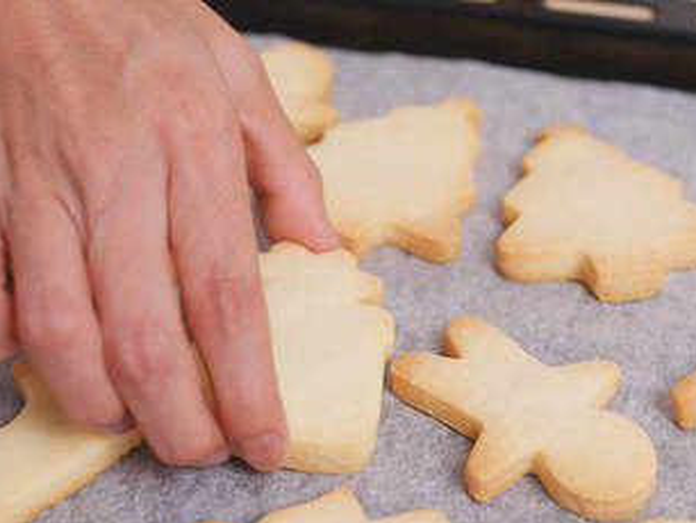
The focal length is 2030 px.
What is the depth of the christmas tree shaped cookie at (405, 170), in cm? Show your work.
Edge pixels: (309, 150), (480, 150)
True size ≈ 4.7 cm
Size in the image = 480 - 309 = 171 px
Depth = focal length × true size / size in the image = 2030 × 4.7 / 171 = 55.8 cm
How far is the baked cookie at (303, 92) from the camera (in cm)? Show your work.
Edge pixels: (275, 43), (321, 137)
True size ≈ 3.1 cm
Size in the image = √((321 - 275)² + (137 - 43)²) = 105 px
Depth = focal length × true size / size in the image = 2030 × 3.1 / 105 = 59.9 cm
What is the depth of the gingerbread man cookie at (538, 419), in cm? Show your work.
Edge pixels: (387, 379), (656, 469)
True size ≈ 7.0 cm
Size in the image = √((656 - 387)² + (469 - 379)²) = 284 px
Depth = focal length × true size / size in the image = 2030 × 7.0 / 284 = 50.0 cm
